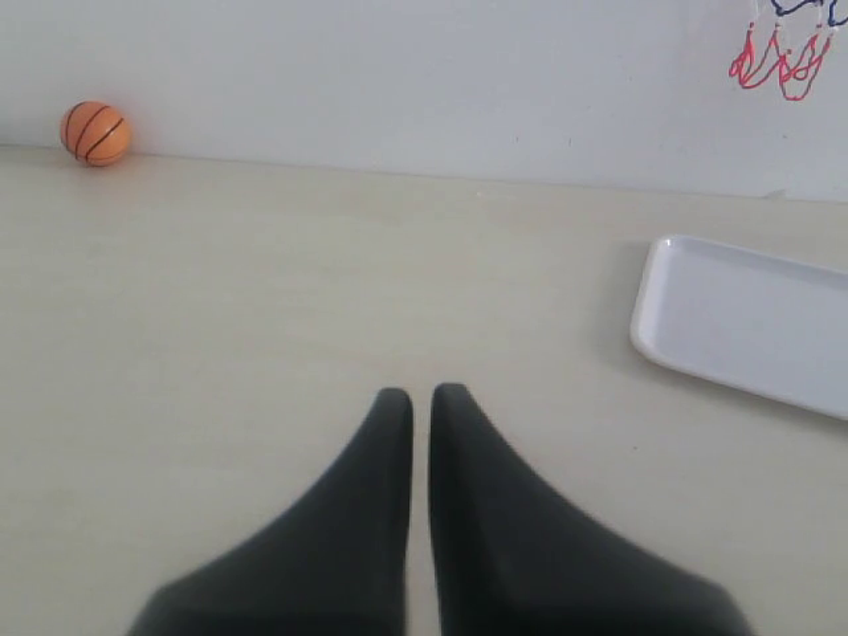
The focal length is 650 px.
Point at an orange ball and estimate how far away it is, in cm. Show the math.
Position in the image: (97, 133)
Opposite edges: (74, 156), (120, 110)
Span in the image = √((120 − 74)² + (156 − 110)²) = 65 px
True span ≈ 6.3 cm
Distance = focal length × true span ÷ span in the image = 650 × 6.3 ÷ 65 = 63.0 cm
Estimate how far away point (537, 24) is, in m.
0.60
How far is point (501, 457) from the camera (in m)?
0.09
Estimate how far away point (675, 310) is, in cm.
49.7
